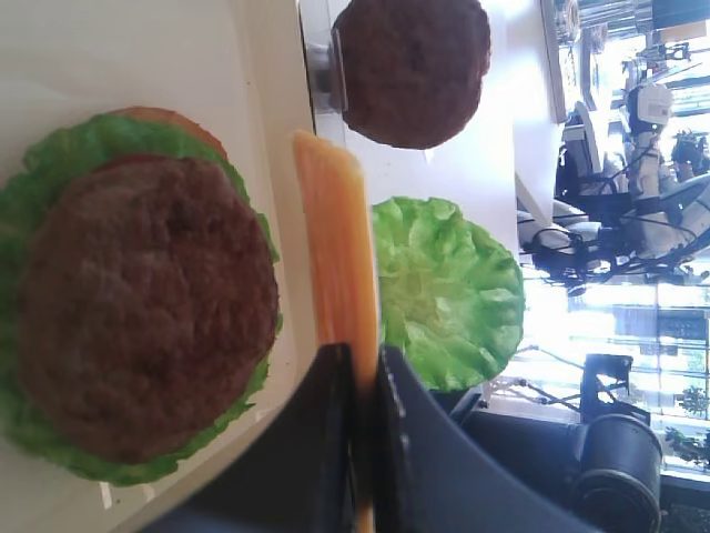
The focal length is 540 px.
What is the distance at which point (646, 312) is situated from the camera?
12.999 feet

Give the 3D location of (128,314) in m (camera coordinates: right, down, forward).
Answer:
(-0.063, 0.020, 0.152)

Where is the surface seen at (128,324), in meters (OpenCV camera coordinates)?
(-0.063, 0.023, 0.152)

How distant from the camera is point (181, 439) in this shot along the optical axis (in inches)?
6.60

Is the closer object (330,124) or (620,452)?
(330,124)

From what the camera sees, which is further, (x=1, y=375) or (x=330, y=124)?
(x=330, y=124)

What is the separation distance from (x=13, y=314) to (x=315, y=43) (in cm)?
20.5

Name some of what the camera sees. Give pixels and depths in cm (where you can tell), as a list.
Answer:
- cheese [333,243]
- patty [144,311]: 15.6 cm

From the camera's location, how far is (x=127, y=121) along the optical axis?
0.178 m

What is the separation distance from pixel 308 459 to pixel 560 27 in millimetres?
1214

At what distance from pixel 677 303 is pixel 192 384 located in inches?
172.15

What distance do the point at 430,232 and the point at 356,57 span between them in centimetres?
10.2

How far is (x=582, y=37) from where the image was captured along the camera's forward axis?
1397 mm

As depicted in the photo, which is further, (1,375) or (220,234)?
(220,234)

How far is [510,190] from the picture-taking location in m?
0.660

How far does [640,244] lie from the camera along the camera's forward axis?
1.330 meters

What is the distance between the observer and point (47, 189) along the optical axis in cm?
15.4

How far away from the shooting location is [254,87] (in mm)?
261
